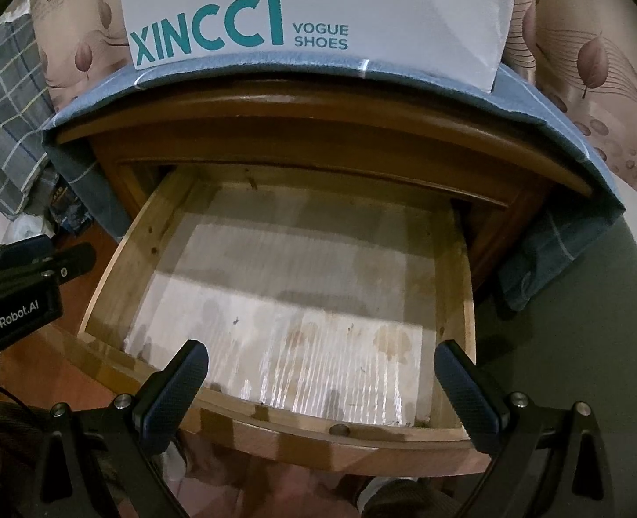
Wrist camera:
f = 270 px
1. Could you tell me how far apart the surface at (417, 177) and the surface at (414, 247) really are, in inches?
6.1 inches
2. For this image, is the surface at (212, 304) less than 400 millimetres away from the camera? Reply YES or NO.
YES
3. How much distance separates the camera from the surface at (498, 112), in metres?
0.085 metres
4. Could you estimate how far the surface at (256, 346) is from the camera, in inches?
10.1 inches
